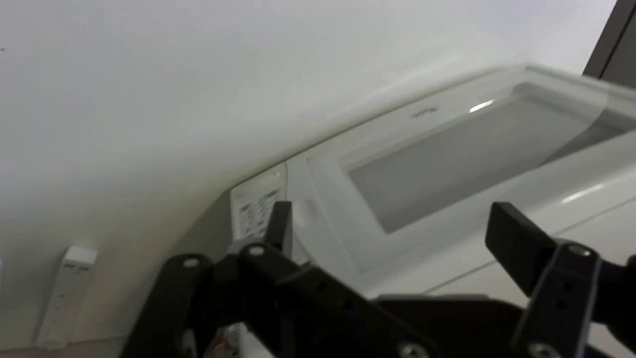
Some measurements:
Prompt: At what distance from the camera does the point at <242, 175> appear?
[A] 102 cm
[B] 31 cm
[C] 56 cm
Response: C

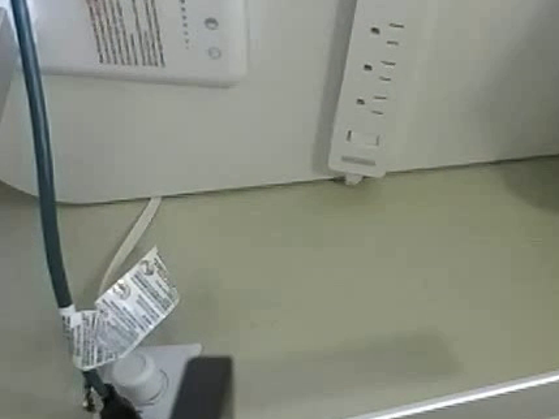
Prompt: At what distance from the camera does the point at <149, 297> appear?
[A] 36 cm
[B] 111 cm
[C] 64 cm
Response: C

